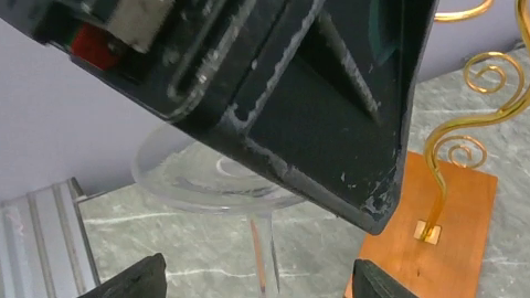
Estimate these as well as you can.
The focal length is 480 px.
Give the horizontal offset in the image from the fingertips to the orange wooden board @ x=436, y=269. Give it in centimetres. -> 17 centimetres to the right
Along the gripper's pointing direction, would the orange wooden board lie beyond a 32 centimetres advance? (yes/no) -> No
